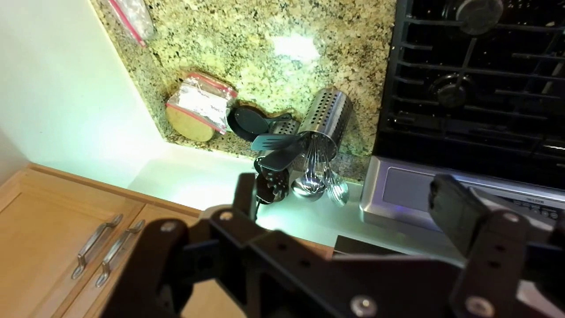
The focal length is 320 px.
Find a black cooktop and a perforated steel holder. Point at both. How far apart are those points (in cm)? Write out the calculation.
Black cooktop: at (471, 119), depth ≈ 83.2 cm
Perforated steel holder: at (324, 123), depth ≈ 83.1 cm
Difference in the image plane ≈ 37.7 cm
Depth difference = 83.2 − 83.1 = 0.1 cm
Distance = √(difference in the image plane² + depth difference²) = √(37.7² + 0.1²) = 37.7 cm
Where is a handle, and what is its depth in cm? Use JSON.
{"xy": [112, 251], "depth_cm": 56.3}
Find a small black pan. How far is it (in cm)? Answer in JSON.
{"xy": [248, 120], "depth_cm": 113.1}
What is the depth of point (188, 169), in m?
1.168
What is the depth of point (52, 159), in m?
0.873
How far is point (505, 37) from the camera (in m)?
0.662
